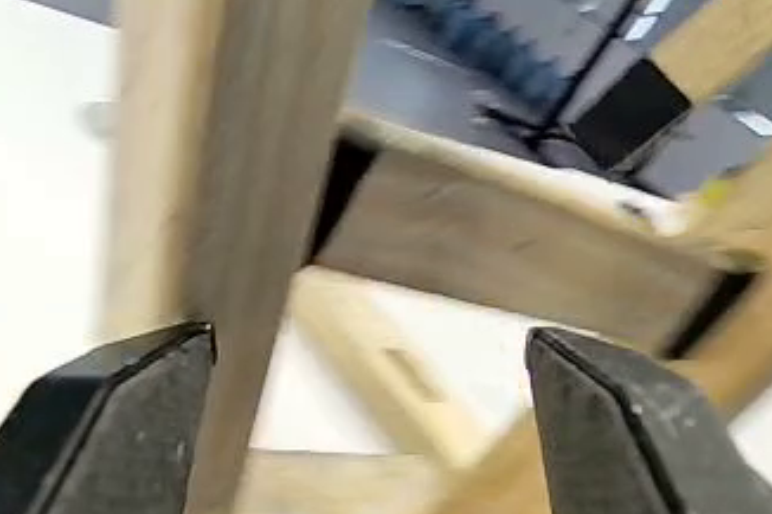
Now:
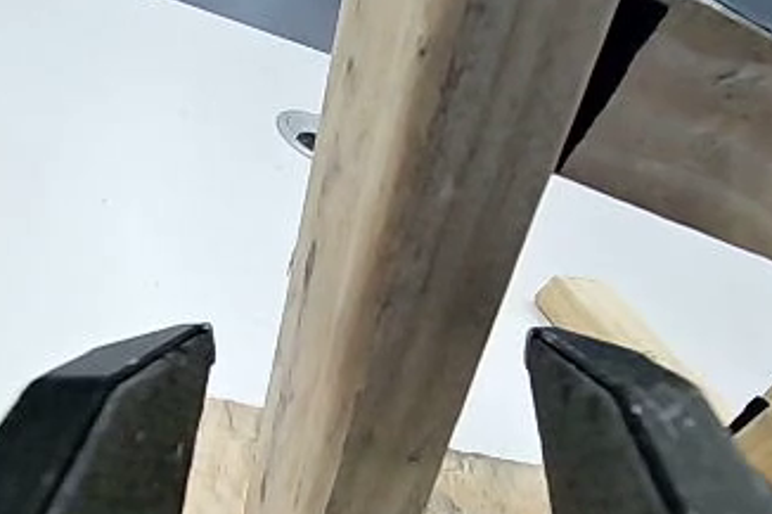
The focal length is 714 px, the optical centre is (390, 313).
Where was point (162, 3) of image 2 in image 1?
out of view
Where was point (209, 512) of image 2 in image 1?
out of view
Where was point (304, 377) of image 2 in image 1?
hidden
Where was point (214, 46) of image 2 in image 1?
[6, 30]
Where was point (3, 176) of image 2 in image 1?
out of view
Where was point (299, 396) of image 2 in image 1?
hidden
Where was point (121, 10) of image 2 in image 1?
out of view
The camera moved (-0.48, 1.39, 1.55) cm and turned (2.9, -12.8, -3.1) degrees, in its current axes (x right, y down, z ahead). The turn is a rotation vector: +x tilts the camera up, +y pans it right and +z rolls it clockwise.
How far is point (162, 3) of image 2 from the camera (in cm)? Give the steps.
In image 1: out of view, so can't triangulate
Depth ≈ 42.2 cm
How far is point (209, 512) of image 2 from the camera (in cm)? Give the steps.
In image 1: out of view, so can't triangulate
Depth ≈ 14.6 cm
